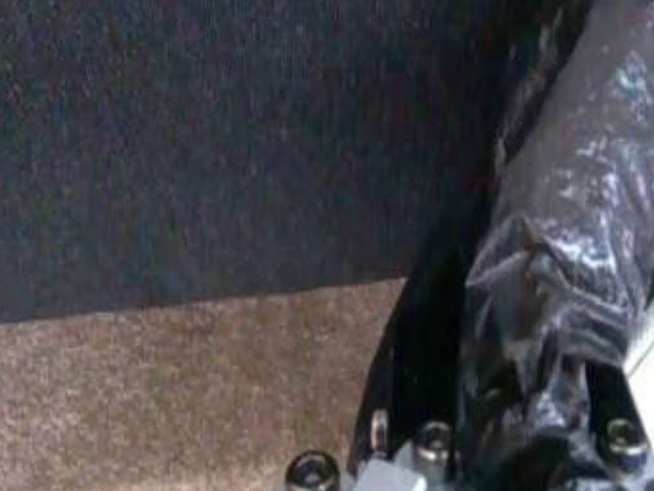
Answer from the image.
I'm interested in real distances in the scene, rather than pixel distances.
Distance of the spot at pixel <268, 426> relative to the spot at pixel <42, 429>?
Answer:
approximately 132 mm
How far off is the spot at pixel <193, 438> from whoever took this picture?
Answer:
approximately 409 mm
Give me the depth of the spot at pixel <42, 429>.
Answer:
approximately 406 mm
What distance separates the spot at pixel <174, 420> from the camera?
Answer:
approximately 413 mm
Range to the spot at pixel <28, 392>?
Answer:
approximately 415 mm
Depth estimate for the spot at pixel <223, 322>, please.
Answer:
approximately 439 mm
